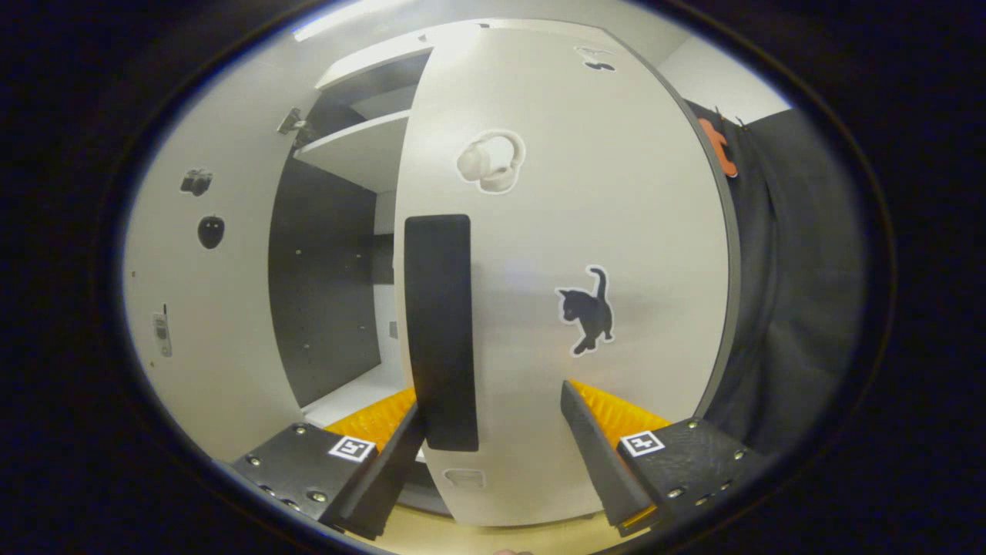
[request] Does a 0.02 metres opening suffice to grasp the handle @ (439, 331) across its width? Format: JSON
[reply] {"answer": false}
[request] Along the viewing direction, how far away is the handle @ (439, 331)? Answer in meters. Format: JSON
[reply] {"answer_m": 0.112}
